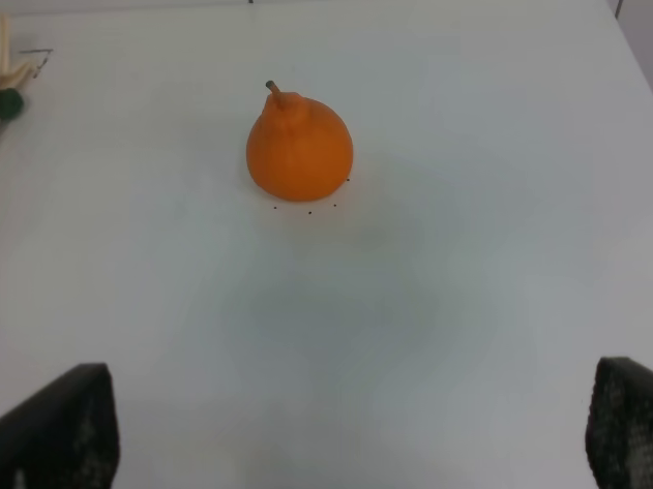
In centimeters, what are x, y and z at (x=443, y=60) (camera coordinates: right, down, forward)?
(11.8, -18.5, 63.7)

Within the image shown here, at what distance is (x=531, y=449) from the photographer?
1.178 ft

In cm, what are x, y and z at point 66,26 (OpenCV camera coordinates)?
(-29.5, -24.8, 72.6)

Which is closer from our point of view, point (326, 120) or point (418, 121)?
point (326, 120)

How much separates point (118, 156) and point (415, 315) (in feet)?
1.00

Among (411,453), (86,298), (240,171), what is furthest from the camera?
(240,171)

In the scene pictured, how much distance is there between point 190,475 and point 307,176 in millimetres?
225

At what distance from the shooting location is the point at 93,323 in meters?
0.44

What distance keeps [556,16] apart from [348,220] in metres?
0.38

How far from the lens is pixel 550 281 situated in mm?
439

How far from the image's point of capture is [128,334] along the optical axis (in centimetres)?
42.8

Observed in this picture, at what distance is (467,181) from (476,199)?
22 millimetres

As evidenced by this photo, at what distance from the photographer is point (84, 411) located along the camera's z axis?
0.11 meters

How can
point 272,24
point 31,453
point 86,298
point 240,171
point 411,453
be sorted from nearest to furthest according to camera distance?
point 31,453 → point 411,453 → point 86,298 → point 240,171 → point 272,24

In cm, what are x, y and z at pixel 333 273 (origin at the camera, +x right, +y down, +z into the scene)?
(0.5, 2.1, 45.4)

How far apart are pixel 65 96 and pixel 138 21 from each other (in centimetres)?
15.2

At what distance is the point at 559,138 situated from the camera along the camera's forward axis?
54.3cm

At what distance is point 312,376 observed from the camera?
0.40m

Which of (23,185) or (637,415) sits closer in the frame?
(637,415)

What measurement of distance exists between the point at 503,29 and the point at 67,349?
0.53 m

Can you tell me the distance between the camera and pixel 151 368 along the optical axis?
409 millimetres

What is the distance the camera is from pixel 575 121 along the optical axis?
0.56 m

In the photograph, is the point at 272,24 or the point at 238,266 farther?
the point at 272,24
